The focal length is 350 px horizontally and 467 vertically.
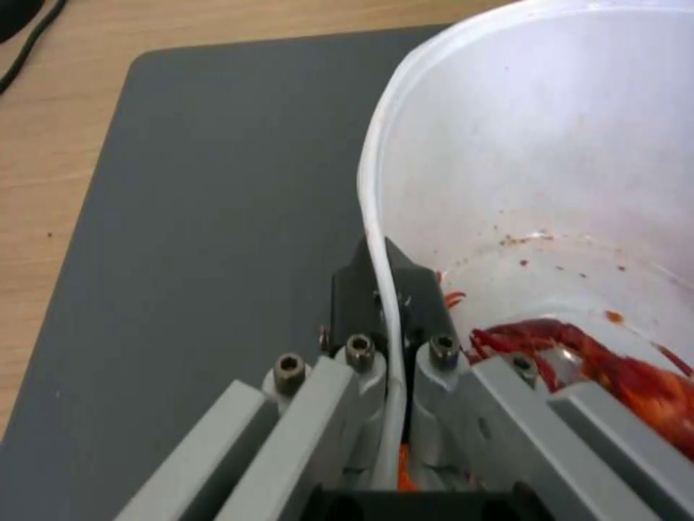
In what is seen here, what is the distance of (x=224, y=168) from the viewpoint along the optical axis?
23.5cm

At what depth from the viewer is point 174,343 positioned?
18.5cm

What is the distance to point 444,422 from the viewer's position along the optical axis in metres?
0.095

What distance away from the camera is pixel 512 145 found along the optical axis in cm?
18.5

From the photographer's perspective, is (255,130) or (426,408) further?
(255,130)

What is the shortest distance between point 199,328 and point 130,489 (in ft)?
0.204

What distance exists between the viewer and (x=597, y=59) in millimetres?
160

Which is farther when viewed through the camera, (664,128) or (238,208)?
(238,208)

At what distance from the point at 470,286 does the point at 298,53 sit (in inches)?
7.55

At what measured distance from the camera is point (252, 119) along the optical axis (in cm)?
25.3

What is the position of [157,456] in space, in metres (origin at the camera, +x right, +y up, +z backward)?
(-0.087, -0.067, -0.161)

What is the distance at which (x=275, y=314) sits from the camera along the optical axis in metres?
0.190

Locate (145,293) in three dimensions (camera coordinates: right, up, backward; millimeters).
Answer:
(-113, -13, -198)

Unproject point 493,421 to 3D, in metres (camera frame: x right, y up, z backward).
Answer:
(0.033, -0.027, -0.078)

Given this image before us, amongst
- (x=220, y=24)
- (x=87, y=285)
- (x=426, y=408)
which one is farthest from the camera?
(x=220, y=24)

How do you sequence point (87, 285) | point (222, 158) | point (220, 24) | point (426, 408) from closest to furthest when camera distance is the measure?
point (426, 408) < point (87, 285) < point (222, 158) < point (220, 24)

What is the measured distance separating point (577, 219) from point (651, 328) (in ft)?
0.183

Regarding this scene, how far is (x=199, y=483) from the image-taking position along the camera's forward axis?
0.214ft

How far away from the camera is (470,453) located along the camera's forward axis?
0.286ft

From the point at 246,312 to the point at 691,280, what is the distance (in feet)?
0.778

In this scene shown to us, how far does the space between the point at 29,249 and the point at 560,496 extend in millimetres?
282

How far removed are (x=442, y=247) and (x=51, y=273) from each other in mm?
230

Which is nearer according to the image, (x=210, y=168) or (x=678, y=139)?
(x=678, y=139)
